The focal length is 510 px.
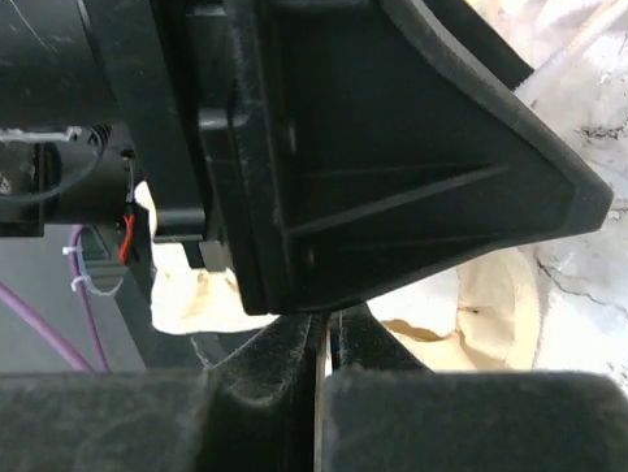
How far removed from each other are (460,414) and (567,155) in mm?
86

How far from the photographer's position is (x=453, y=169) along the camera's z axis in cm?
10.0

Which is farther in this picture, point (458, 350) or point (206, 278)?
point (206, 278)

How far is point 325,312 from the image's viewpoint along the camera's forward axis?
0.359ft

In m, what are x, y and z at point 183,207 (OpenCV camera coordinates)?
(-0.026, -0.006, 0.104)

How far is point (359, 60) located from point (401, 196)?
2.9 centimetres

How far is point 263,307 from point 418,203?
0.128ft

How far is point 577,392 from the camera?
0.03m

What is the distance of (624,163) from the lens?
18.7 centimetres

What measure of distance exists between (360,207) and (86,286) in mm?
430

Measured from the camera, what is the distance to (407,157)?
98 millimetres

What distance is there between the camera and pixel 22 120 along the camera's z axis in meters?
0.11

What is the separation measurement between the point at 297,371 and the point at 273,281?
26 millimetres

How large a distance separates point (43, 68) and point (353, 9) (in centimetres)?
5.9

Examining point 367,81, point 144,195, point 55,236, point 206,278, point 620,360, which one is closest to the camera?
point 367,81

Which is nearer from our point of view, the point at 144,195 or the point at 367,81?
the point at 367,81

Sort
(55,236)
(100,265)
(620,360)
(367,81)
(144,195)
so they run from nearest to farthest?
(367,81) → (620,360) → (144,195) → (100,265) → (55,236)

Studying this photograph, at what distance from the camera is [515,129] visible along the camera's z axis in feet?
0.31

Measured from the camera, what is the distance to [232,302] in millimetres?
298

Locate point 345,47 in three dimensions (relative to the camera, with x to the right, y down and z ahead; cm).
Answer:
(0.5, -2.9, 7.8)

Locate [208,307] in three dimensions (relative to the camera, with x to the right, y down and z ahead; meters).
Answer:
(-0.061, 0.042, 0.306)

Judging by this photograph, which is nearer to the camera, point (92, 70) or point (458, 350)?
point (92, 70)

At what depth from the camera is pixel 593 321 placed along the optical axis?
0.20 meters
